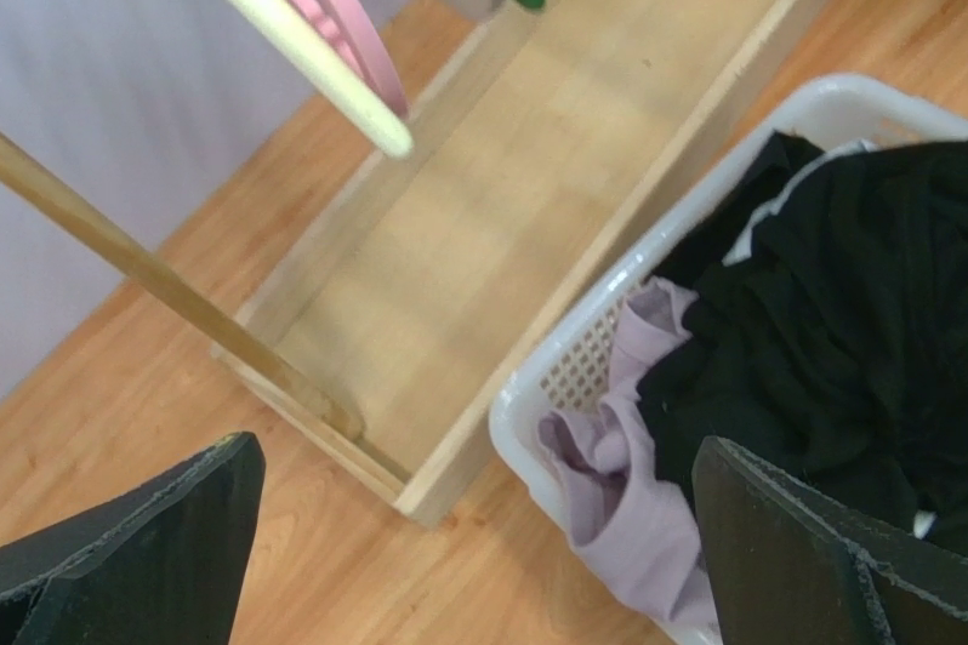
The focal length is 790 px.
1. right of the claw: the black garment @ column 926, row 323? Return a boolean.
True
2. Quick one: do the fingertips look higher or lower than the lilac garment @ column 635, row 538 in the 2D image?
Higher
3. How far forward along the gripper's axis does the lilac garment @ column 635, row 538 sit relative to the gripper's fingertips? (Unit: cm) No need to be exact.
11 cm
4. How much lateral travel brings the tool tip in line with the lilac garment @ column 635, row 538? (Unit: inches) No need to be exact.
Right by 3 in
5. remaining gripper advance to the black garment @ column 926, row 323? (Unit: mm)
179 mm
